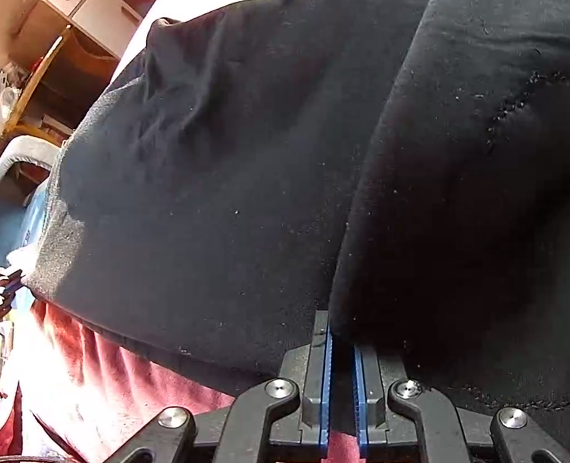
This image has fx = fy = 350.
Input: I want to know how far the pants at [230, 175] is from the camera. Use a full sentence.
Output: The camera is separated from the pants at [230, 175] by 17.0 cm.
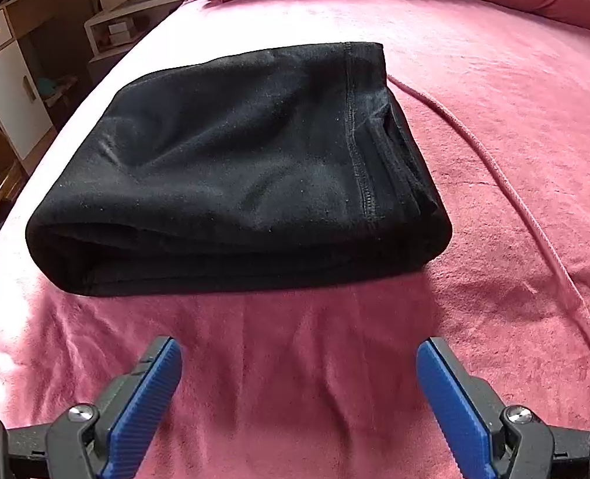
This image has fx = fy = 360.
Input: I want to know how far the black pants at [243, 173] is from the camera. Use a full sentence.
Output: The camera is separated from the black pants at [243, 173] by 25.8 cm.
